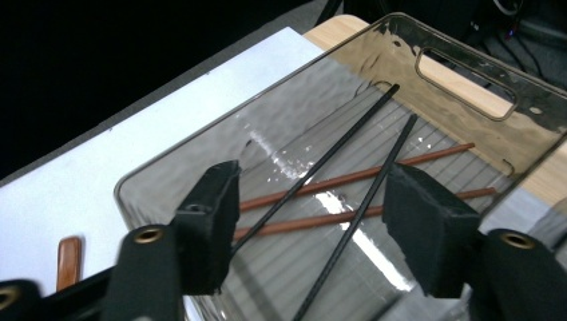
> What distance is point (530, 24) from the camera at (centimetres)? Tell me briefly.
Roughly 122.7 cm from the viewpoint.
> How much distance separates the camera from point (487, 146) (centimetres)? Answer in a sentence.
I'd say 24.3 cm.
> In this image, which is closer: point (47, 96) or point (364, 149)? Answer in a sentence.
Point (364, 149) is nearer.
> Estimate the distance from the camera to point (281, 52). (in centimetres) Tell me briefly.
About 35.8 cm from the camera.
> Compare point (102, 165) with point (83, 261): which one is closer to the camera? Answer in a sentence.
Point (83, 261) is nearer.
